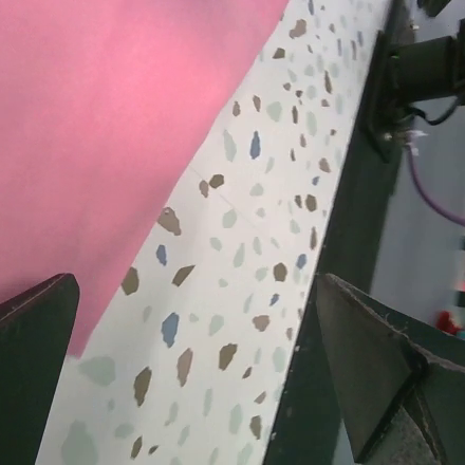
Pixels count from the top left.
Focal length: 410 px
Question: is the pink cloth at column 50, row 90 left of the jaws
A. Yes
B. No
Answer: A.

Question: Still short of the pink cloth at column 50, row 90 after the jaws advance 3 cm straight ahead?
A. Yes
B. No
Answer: A.

